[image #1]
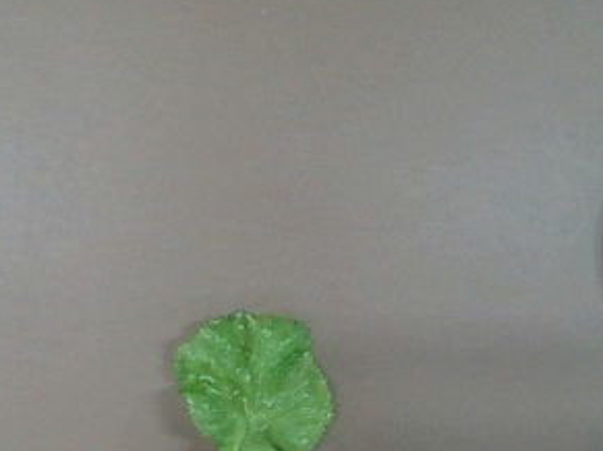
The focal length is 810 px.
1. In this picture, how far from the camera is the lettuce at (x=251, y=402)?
approx. 60.7 cm
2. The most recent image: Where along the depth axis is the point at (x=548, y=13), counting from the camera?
approx. 68.3 cm
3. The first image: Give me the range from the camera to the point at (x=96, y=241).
approx. 60.4 cm
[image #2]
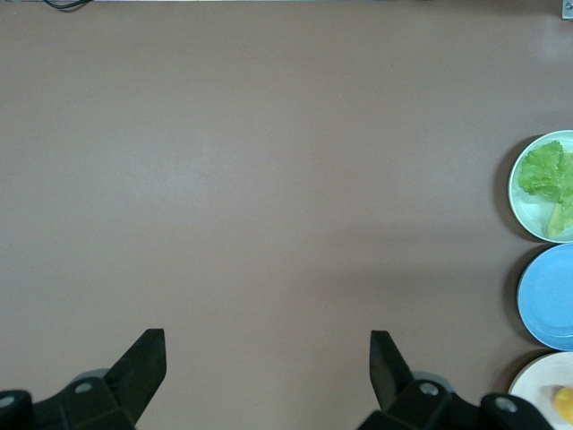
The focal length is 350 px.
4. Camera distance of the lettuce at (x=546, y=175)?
approx. 61.0 cm
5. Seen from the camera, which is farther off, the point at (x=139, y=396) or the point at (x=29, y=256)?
the point at (x=29, y=256)
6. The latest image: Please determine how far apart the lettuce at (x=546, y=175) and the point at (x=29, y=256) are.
approx. 95.7 cm
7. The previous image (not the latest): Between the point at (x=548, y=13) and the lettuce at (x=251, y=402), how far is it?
approx. 38.4 cm
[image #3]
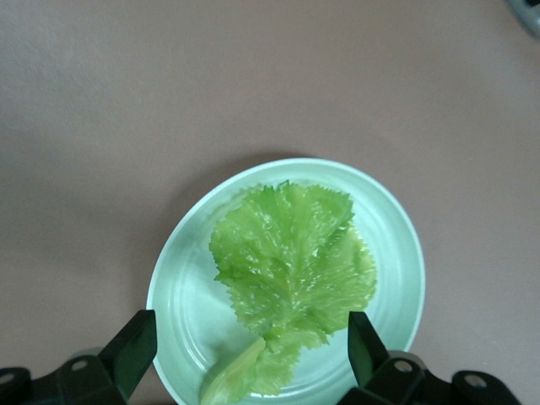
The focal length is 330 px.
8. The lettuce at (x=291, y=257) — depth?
approx. 21.8 cm
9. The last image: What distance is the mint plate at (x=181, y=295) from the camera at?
approx. 20.9 cm
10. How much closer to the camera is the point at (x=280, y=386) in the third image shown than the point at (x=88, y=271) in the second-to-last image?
41.3 cm
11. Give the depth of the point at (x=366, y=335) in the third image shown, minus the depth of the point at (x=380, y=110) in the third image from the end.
-52.6 cm
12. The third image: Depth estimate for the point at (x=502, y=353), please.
approx. 31.2 cm
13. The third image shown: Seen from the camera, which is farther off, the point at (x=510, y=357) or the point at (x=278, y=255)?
the point at (x=510, y=357)
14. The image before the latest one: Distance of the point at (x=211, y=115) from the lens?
approx. 63.0 cm
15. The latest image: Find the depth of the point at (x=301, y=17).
approx. 22.2 cm
